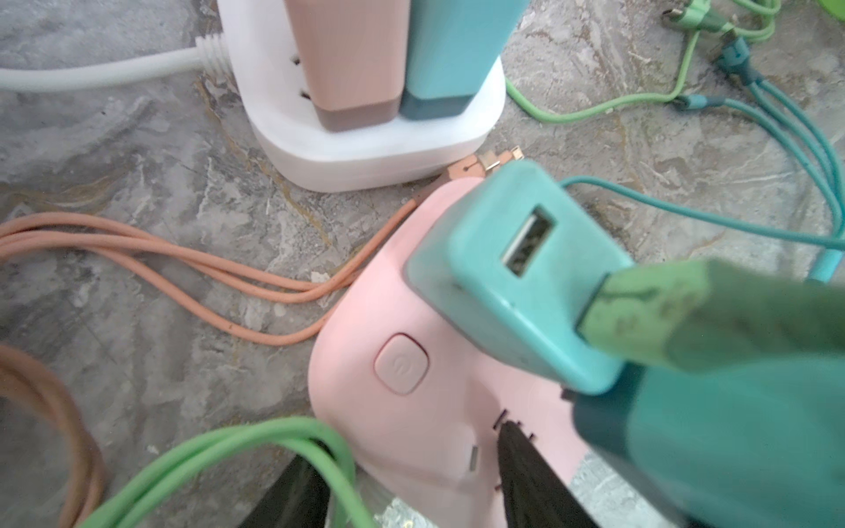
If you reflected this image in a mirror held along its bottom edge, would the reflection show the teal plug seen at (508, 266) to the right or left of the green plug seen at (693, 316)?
left
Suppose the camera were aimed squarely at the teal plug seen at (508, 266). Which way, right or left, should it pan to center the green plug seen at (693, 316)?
right
